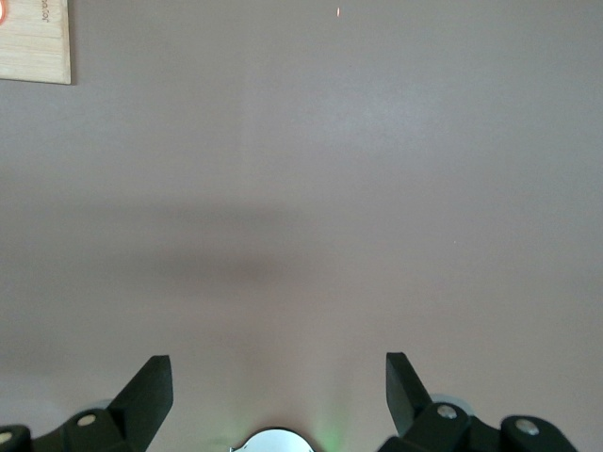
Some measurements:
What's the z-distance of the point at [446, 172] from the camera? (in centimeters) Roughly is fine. 60 cm
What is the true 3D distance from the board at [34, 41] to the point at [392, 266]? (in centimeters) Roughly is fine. 68 cm
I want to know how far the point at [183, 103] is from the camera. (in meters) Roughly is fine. 0.58 m
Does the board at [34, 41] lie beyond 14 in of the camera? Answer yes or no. yes
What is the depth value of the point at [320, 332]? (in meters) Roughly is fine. 0.66 m
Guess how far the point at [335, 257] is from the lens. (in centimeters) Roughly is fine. 63 cm
